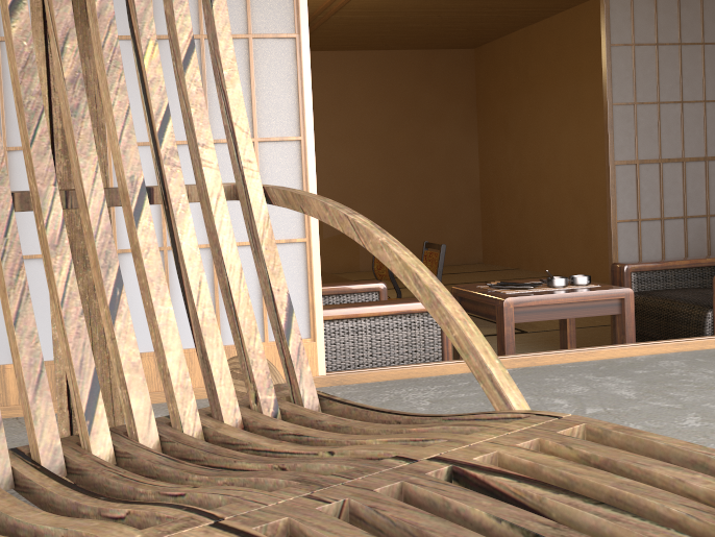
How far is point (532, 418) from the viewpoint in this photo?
0.95 m

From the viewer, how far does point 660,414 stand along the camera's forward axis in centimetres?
217

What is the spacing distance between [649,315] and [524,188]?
5800 millimetres

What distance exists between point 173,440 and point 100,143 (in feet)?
1.80

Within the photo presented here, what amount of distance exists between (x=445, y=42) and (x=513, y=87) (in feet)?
3.07

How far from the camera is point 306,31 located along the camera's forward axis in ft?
8.39

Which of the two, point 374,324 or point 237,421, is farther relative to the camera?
point 374,324

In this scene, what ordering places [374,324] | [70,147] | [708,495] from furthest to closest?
1. [374,324]
2. [70,147]
3. [708,495]

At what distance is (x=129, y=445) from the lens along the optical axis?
104 centimetres

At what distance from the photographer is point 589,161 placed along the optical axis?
27.6 feet

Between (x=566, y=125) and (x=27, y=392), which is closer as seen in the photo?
(x=27, y=392)

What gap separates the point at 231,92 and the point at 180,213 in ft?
0.69

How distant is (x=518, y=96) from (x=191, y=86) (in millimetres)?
8811

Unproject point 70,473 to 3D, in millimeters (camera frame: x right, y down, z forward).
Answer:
(-314, 224, 1004)

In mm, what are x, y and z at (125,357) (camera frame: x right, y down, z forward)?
(-275, 105, 1088)

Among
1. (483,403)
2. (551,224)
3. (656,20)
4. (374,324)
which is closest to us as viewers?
(483,403)

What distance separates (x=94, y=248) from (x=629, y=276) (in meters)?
3.54

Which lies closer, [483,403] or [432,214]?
[483,403]

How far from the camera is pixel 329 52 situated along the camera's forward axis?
10.3 m

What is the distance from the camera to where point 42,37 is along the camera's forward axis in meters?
1.37

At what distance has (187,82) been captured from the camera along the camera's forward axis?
1252mm

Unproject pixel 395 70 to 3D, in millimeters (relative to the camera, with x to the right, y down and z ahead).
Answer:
(433, -2259, 10509)

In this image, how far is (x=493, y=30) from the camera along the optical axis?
954 cm
